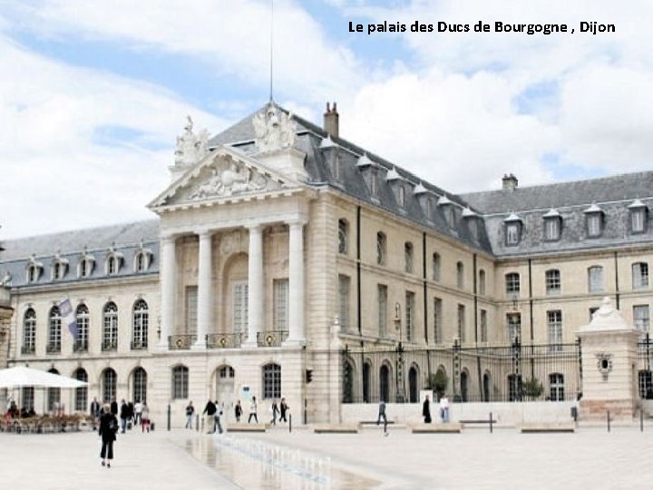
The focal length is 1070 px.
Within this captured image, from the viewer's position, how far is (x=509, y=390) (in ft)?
193

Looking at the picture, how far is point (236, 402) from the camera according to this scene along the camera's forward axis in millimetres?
47531

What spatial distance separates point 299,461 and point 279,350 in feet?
77.5

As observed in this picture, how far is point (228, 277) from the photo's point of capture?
51594 mm

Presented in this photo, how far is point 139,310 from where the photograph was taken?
2474 inches

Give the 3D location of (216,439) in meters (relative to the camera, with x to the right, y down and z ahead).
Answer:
(-3.58, 6.32, 34.75)

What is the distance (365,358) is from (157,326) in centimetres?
1615

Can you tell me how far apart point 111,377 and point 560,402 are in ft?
106

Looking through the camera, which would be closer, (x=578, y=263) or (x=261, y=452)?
(x=261, y=452)

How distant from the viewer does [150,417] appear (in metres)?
50.7

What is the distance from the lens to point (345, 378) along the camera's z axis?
155ft

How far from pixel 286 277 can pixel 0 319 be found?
14.8 meters

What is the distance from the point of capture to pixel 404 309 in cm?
5369

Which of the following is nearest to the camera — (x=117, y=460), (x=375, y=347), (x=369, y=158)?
(x=117, y=460)

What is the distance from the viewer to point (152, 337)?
61.2 m

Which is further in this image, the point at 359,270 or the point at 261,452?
the point at 359,270

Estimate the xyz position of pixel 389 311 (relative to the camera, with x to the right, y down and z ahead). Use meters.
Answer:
(3.09, 3.27, 52.44)

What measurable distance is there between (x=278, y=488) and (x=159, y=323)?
39.9 metres

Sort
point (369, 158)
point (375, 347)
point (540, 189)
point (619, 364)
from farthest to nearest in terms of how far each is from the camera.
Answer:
point (540, 189) → point (369, 158) → point (375, 347) → point (619, 364)

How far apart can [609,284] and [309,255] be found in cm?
2203

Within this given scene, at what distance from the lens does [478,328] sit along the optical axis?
62.1m

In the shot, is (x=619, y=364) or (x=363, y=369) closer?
(x=619, y=364)

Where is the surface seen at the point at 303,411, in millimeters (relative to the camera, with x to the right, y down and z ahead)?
(-1001, 7205, 46312)
